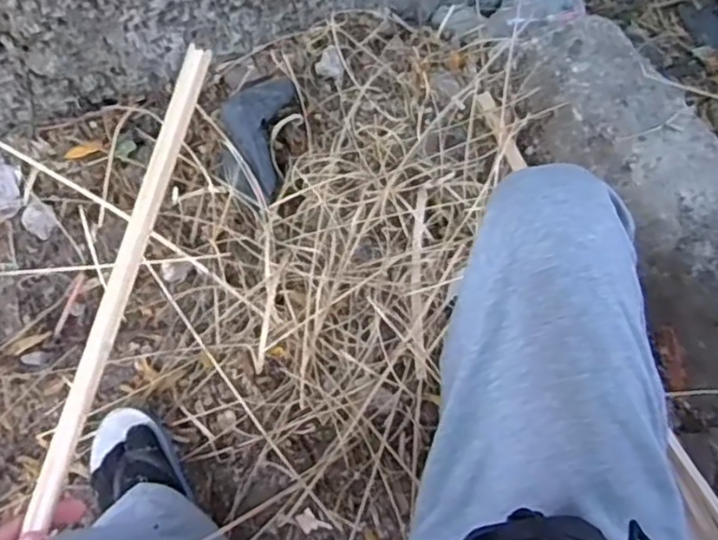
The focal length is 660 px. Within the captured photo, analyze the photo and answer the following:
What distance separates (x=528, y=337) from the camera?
0.503m

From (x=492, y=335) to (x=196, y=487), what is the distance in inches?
20.10

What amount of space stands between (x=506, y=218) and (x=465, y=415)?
16.7cm

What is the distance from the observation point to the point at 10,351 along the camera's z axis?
2.970ft

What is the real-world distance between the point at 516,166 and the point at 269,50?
0.414 meters

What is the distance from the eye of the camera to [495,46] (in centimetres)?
103.3

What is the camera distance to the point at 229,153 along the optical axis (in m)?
0.982

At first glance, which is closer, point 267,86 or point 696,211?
point 696,211

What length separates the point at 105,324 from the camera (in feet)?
1.337

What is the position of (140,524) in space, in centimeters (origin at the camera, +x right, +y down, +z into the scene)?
(-22.5, 26.2, 73.8)

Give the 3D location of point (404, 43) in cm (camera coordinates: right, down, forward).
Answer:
(7.5, -37.4, 106.6)

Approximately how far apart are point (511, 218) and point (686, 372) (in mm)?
489

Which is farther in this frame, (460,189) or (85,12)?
(460,189)

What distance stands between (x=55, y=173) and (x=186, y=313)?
262mm

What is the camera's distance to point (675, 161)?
0.885 m

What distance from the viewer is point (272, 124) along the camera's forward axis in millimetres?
973

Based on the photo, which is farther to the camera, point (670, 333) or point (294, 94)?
point (294, 94)

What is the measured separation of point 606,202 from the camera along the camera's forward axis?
508 millimetres

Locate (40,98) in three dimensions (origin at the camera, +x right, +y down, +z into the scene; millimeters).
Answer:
(-436, -237, 926)

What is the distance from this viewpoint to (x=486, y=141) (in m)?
0.971

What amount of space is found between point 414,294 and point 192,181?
1.181 ft
